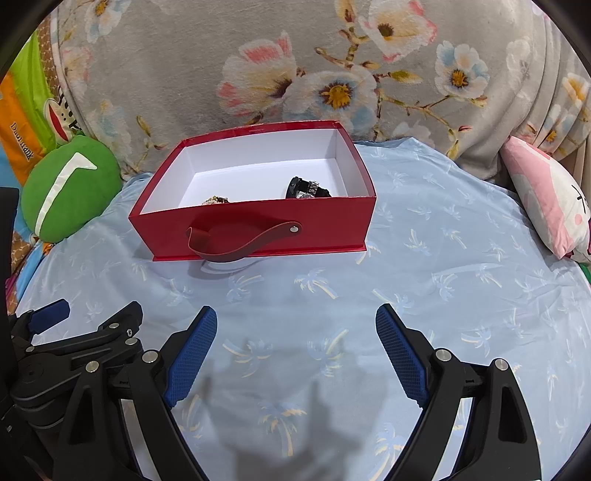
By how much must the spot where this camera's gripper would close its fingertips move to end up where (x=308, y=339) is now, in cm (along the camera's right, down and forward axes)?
(1.0, 5.6, 9.1)

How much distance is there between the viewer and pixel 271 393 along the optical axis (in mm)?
178

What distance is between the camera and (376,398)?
167 mm

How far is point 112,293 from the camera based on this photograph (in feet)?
0.857

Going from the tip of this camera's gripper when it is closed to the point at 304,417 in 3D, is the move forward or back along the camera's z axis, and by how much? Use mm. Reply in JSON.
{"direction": "forward", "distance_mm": 31}

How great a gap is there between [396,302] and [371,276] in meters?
0.047

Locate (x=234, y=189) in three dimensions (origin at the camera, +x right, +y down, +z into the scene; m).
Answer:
(-0.118, -0.112, 0.412)

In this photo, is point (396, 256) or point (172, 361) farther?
point (396, 256)

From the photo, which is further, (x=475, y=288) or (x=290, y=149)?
(x=290, y=149)

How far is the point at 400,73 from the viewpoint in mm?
349

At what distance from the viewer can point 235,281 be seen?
28.0cm

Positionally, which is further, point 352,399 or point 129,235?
point 129,235

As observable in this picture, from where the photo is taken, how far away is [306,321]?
0.775ft

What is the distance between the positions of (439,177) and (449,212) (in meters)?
0.105

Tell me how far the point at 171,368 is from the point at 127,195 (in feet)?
1.948

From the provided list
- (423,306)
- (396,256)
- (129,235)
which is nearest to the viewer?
(423,306)

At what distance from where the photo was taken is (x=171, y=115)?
16.59 inches

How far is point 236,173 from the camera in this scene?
17.56 inches

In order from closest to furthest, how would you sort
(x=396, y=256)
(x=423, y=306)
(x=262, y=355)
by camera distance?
(x=262, y=355), (x=423, y=306), (x=396, y=256)

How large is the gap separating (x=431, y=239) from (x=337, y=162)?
24.5cm

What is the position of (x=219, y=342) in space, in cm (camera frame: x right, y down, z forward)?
(-8.2, 9.9, 21.8)

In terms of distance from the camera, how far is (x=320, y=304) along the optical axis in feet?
0.826

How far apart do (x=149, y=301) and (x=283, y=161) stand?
36.9 cm

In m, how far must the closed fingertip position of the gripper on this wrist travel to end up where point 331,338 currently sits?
0.112

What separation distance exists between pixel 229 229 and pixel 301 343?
0.517 ft

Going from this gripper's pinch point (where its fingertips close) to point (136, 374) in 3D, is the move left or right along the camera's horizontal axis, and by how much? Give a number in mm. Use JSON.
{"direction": "left", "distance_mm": 55}

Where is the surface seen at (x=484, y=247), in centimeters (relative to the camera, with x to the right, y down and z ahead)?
(32.7, -0.1, 30.2)
